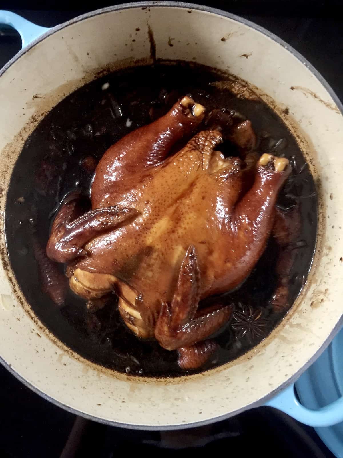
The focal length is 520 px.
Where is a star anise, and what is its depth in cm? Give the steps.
Location: (249, 323)
Edge pixels: (236, 310), (262, 336)
Size in the image = sqrt((262 - 236)^2 + (336 - 310)^2) = 37 px
Real size ≈ 3.0 cm
Depth = focal length * real size / size in the image = 520 * 3.0 / 37 = 42.2 cm
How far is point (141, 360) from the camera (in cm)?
42.9
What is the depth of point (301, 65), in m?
0.365
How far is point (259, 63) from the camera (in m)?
0.389
